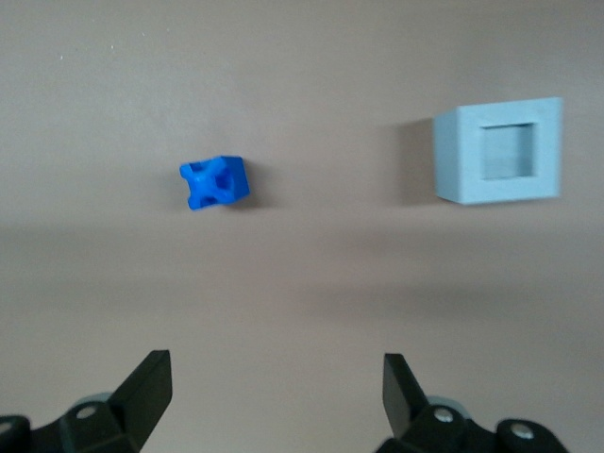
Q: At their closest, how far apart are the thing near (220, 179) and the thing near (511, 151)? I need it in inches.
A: ~8in
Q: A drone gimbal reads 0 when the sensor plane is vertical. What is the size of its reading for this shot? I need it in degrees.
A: ~80 degrees
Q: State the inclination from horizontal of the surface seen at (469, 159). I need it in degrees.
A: ~2 degrees
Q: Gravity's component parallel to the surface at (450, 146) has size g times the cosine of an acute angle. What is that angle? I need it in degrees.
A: ~0 degrees
